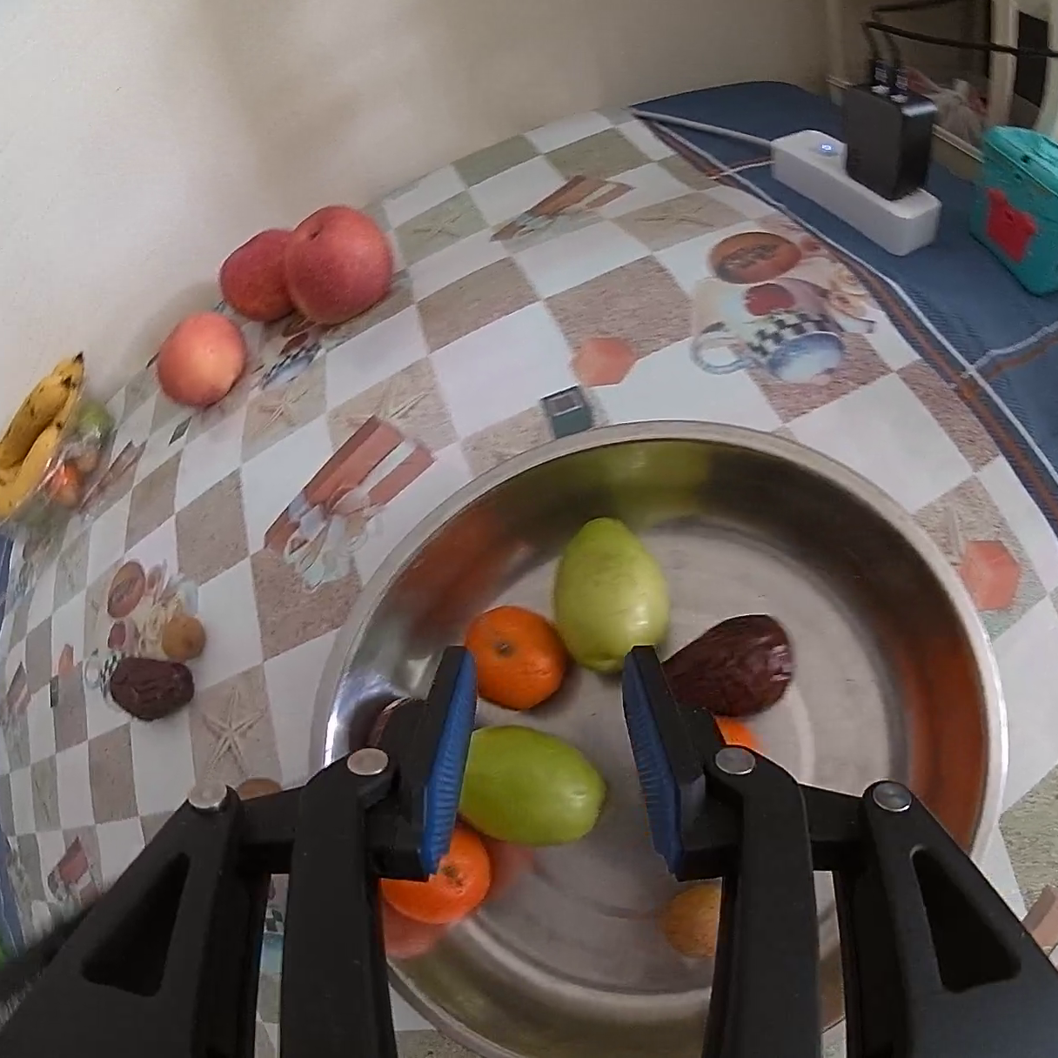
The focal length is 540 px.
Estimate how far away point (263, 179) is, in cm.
34.1
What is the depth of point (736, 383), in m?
0.220
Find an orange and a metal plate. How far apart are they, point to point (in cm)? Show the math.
Orange: at (515, 647), depth ≈ 17.2 cm
Metal plate: at (753, 525), depth ≈ 18.5 cm
Offset in the image plane ≈ 9.4 cm
Depth offset = 18.5 - 17.2 = 1.3 cm
Straight-line distance = √(offset in the image plane² + depth offset²) = √(9.4² + 1.3²) = 9.5 cm
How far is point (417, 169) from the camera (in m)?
0.386
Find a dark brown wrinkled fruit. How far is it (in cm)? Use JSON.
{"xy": [733, 671], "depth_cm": 14.7}
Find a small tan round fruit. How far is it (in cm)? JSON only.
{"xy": [689, 918], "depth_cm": 12.7}
